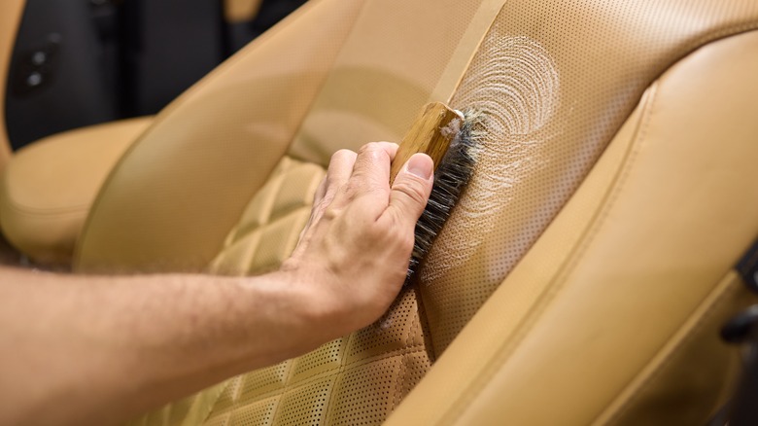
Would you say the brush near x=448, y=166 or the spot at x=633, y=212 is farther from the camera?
brush near x=448, y=166

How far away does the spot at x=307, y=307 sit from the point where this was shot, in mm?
676

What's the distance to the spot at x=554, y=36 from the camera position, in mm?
716

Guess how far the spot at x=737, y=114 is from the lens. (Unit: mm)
645

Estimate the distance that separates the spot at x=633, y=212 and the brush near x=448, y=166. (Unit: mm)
142

